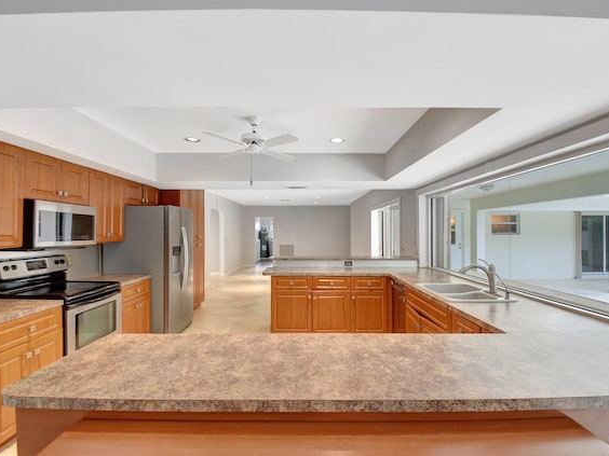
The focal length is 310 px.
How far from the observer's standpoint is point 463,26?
96 cm

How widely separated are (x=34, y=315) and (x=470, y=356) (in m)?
2.80

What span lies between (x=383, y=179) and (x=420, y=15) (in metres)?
3.14

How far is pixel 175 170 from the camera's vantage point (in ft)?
13.4

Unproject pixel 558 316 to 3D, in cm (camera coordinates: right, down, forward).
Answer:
(154, 54, 180)

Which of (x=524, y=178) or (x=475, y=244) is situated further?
(x=475, y=244)

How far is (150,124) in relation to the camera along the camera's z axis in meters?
3.00

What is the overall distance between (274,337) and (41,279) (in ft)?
9.31

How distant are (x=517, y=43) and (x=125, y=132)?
3425mm

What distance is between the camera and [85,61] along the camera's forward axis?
1210 mm

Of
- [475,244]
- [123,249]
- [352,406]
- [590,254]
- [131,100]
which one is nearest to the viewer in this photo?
[352,406]

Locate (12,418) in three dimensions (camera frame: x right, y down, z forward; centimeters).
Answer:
(-193, 127, 209)

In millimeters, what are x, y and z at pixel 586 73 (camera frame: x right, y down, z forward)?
(1133, -619, 1192)

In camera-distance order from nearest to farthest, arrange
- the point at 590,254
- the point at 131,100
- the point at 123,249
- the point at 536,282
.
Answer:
the point at 131,100 → the point at 590,254 → the point at 536,282 → the point at 123,249

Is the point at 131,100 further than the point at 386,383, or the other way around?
the point at 131,100

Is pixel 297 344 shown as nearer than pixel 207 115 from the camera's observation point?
Yes

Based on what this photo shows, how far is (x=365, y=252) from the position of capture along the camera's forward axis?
803 cm

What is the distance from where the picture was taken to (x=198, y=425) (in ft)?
3.05

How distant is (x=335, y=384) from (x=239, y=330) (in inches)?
142

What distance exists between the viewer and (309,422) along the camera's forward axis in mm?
941

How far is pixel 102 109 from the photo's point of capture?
8.77 feet

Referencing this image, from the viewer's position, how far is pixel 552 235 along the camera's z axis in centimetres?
230

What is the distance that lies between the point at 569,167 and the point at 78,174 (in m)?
4.16
